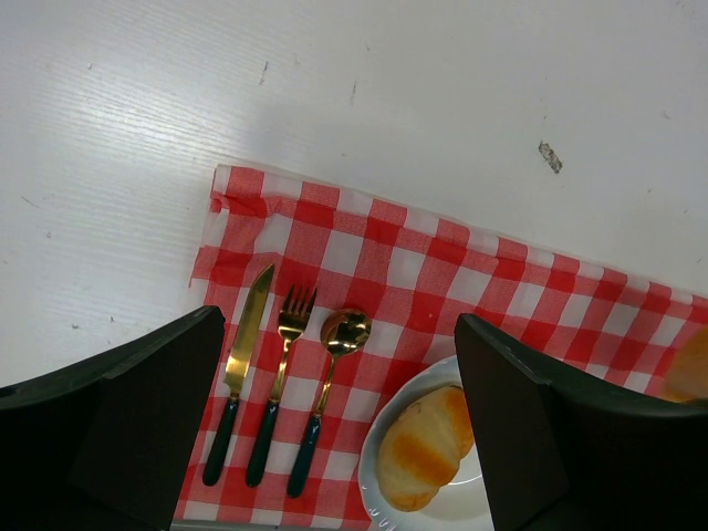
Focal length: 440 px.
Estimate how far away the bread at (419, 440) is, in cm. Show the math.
Physical size ≈ 5.4 cm
Edge pixels: (398, 419), (454, 475)
Size in pixels = √((454 − 398)² + (475 − 419)²) = 79 px
Depth = focal length × physical size ÷ size in pixels = 440 × 5.4 ÷ 79 = 30.1 cm
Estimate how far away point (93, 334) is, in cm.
32.0
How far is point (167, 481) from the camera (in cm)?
10.8
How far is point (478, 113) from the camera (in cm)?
33.9
